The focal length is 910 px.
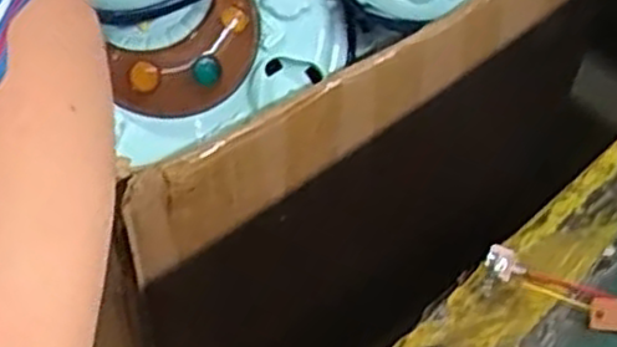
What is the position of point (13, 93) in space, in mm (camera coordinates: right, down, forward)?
(-69, -19, 220)

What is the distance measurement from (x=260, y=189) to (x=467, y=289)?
0.407 meters

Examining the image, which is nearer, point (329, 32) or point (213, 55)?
point (213, 55)

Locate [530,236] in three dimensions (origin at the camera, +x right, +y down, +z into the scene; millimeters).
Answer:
(94, 27, 380)

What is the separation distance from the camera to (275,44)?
811 millimetres

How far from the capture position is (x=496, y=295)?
36.0 centimetres

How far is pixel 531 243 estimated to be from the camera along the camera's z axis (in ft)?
1.248

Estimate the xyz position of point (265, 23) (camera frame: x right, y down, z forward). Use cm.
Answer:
(-3.7, -12.9, 79.4)

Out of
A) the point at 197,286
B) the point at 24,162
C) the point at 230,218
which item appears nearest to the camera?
the point at 24,162

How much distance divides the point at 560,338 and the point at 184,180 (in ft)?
1.325

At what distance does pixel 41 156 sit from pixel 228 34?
1.840 feet

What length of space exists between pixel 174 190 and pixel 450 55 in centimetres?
27.5

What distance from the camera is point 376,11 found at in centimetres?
82.4

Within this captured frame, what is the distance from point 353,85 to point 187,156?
159 millimetres

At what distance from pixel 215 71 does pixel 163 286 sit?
15.07 inches

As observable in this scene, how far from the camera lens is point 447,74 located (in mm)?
816

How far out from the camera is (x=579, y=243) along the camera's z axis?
38.2 cm

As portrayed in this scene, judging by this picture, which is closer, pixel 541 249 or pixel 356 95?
pixel 541 249

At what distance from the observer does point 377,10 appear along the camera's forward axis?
821 millimetres

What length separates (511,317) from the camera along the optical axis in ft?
1.161

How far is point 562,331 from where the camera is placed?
1.154ft

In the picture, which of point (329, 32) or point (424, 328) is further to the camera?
point (329, 32)

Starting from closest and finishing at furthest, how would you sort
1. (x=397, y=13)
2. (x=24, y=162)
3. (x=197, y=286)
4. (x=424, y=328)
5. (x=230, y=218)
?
(x=24, y=162)
(x=424, y=328)
(x=230, y=218)
(x=397, y=13)
(x=197, y=286)
